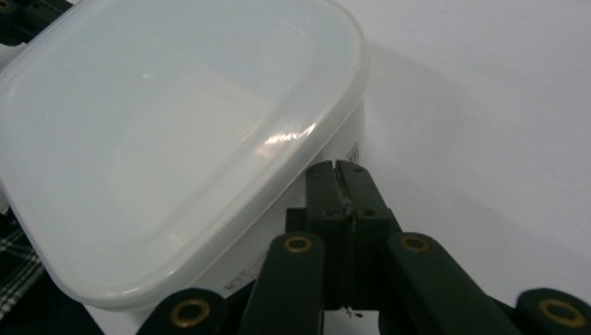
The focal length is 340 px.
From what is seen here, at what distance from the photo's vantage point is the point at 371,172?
0.488 ft

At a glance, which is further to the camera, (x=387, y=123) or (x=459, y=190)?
(x=387, y=123)

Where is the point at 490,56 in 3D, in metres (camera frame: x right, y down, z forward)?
(0.093, -0.053, 0.158)

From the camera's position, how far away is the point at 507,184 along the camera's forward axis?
0.132 meters

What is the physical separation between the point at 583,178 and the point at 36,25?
0.806 feet

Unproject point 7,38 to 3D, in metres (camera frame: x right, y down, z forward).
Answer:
(-0.132, -0.059, 0.158)

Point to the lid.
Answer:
(170,130)

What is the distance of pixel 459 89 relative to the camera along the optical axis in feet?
0.508

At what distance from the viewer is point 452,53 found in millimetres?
164

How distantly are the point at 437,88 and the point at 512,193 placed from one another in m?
0.059

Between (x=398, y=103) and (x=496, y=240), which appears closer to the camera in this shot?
(x=496, y=240)

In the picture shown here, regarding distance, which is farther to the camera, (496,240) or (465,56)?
(465,56)

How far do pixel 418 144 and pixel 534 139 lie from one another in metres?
0.046

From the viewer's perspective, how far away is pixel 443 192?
0.137 meters

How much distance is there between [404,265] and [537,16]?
166 mm

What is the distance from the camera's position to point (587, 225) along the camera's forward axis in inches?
4.66

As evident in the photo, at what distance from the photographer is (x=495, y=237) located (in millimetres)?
125

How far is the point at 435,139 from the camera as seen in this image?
148 millimetres
